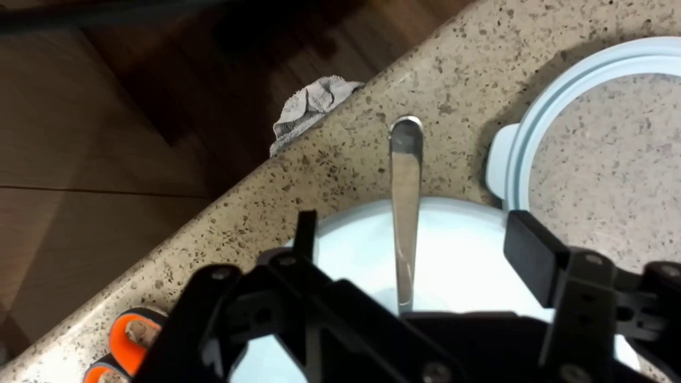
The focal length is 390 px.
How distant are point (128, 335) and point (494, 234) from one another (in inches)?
8.98

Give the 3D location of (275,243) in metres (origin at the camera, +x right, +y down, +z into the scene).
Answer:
(-0.043, 0.033, 0.248)

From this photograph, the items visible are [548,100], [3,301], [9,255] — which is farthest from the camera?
[9,255]

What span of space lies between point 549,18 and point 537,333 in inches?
9.17

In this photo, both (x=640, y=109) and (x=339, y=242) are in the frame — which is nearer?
(x=339, y=242)

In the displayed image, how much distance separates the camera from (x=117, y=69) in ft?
3.729

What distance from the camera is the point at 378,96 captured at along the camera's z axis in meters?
0.252

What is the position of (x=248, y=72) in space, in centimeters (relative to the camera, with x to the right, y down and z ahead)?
(-27.4, -34.9, 113.0)

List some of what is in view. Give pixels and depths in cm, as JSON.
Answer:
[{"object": "metal spoon", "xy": [406, 197], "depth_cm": 15.1}]

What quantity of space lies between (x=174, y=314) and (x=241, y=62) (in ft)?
3.750

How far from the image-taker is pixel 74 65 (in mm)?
821

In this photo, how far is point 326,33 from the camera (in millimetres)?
1134

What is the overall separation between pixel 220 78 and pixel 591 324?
3.866ft

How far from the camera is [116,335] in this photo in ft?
0.760

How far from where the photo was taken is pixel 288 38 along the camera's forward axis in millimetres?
1136

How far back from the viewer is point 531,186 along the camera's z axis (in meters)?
0.246

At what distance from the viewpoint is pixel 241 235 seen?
24.9 centimetres

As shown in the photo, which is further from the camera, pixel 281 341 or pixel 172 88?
pixel 172 88
